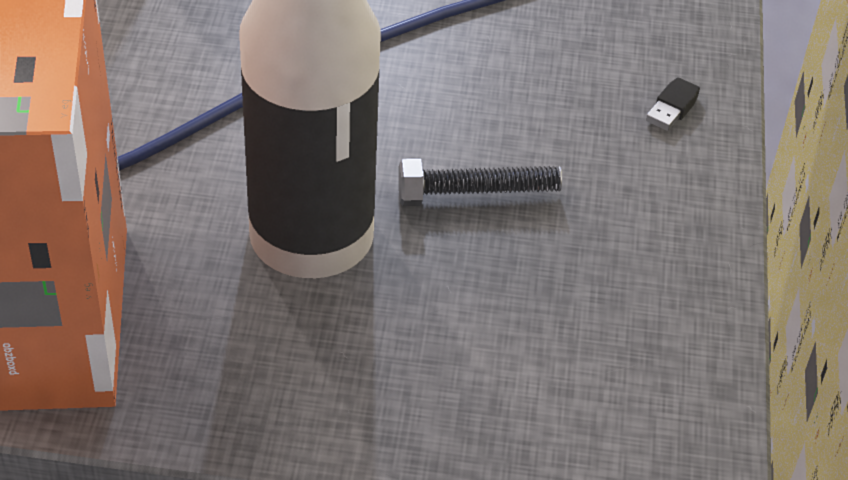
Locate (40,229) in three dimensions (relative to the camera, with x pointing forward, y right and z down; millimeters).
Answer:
(557, -133, -4)

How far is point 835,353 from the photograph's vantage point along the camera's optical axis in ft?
4.32

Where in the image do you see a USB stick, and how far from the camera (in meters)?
[673,103], 0.760 meters

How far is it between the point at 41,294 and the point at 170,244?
0.12 metres

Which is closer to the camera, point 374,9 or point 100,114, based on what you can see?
point 100,114

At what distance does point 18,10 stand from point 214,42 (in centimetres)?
22.6

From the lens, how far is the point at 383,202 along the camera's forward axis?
28.27 inches

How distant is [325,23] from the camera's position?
595 millimetres

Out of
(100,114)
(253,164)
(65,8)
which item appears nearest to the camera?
(65,8)

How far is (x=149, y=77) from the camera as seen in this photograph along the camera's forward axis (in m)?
0.77

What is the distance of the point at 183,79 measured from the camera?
76.7cm

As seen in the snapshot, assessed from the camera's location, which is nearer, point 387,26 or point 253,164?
point 253,164

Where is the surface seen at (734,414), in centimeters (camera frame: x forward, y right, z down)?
(64.7, 12.5, 7.0)

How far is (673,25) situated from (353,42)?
0.852ft

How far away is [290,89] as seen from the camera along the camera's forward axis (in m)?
0.61

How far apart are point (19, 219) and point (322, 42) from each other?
0.423 ft

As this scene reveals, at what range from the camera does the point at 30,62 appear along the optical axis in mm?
547

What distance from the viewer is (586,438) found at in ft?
2.09
